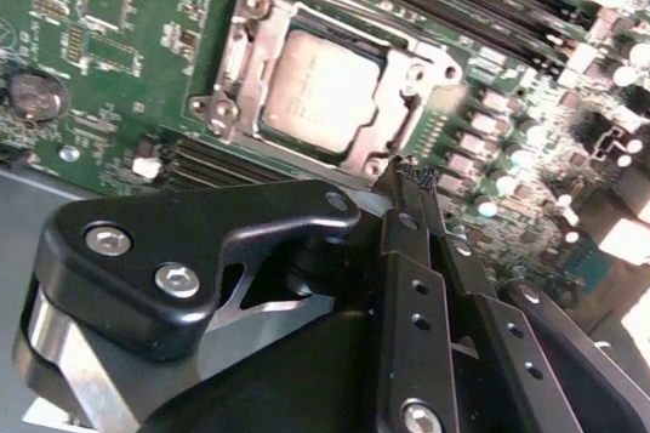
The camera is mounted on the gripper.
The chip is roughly 4.4 cm across.
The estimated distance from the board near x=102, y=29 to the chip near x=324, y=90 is 9.5 cm.
